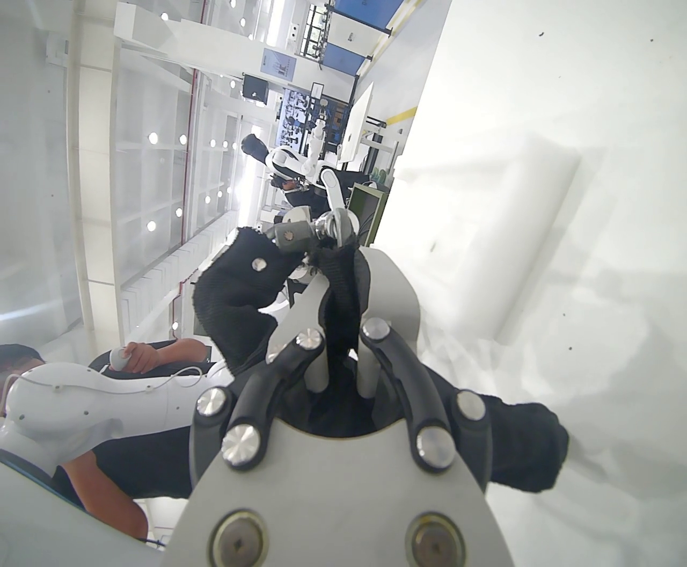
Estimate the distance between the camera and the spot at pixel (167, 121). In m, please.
4.72
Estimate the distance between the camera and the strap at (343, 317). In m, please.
0.12
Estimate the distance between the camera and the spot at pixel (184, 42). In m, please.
3.63
